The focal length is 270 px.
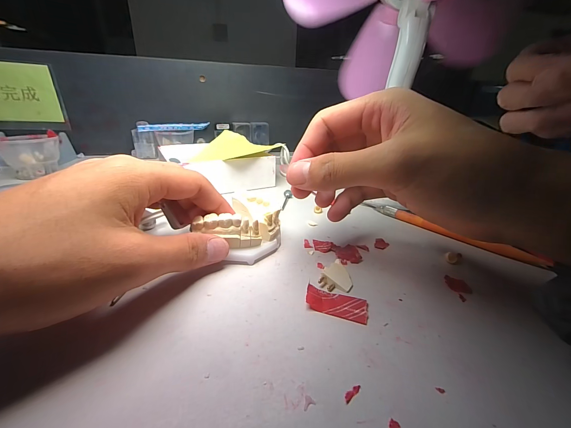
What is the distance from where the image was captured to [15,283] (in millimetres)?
91

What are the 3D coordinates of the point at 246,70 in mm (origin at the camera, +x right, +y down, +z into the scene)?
(-71, -260, 487)

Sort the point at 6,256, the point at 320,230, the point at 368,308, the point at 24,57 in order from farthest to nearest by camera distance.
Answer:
the point at 24,57 → the point at 320,230 → the point at 368,308 → the point at 6,256

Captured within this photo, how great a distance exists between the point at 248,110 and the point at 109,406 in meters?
0.499

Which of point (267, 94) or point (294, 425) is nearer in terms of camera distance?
point (294, 425)

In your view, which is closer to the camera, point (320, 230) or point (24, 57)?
point (320, 230)

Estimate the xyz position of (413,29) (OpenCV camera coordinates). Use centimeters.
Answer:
(13.2, -19.1, 27.8)

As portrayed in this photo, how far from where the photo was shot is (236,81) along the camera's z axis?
0.490m

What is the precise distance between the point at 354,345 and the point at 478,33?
42.2 centimetres

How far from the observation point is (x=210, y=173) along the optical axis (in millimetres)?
294

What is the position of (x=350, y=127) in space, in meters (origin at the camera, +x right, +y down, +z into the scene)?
(0.041, -0.054, 0.167)

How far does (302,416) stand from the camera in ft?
0.321

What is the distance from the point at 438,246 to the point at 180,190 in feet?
0.645

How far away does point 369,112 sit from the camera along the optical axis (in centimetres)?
15.7

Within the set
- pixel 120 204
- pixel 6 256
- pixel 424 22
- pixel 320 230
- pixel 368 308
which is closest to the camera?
pixel 6 256

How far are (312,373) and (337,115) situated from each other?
0.461ft

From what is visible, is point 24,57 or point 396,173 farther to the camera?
point 24,57

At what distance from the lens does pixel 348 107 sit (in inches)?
6.43

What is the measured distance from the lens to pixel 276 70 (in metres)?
0.499

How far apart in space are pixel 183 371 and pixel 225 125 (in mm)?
442

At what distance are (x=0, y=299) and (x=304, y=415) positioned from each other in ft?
0.367

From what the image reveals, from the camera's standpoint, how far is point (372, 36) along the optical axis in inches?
14.22

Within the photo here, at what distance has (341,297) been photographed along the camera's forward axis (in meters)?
0.157
